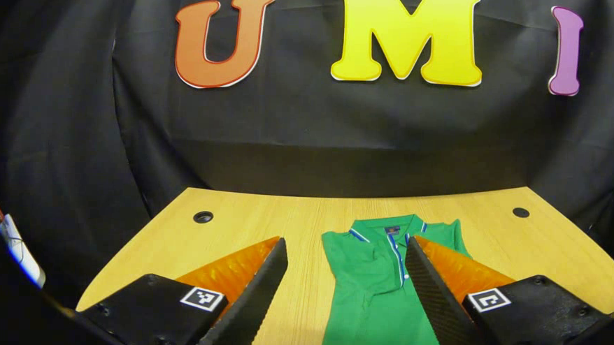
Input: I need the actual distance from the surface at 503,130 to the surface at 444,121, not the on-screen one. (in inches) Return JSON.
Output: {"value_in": 7.1}
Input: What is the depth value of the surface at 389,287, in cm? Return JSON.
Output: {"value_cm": 29.3}
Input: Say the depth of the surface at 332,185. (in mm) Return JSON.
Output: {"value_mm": 536}
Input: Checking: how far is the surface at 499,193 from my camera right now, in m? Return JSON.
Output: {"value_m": 0.469}
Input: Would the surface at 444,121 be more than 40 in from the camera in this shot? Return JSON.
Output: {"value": false}
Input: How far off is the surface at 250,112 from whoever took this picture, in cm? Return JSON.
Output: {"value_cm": 45.4}
